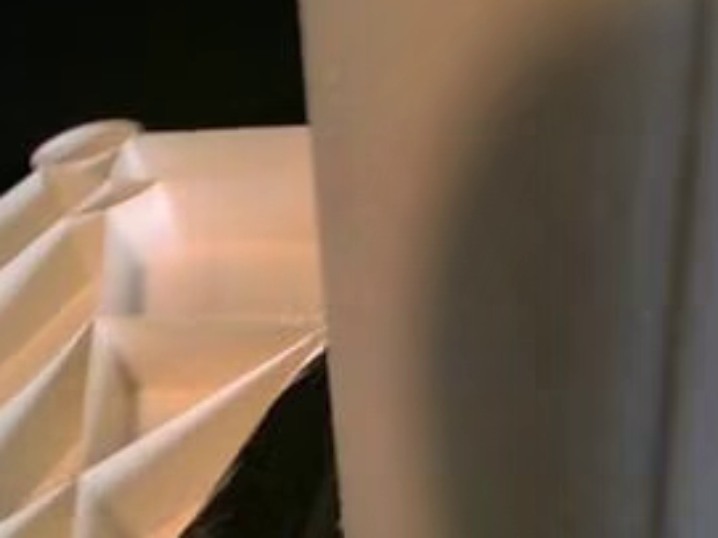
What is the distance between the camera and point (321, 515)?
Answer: 0.068 metres
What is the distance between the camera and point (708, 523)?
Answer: 0.052 metres
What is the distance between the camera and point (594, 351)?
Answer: 0.051 metres
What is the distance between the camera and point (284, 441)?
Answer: 0.073 metres
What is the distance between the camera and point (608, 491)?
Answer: 0.053 metres
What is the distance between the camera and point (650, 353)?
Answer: 0.051 metres
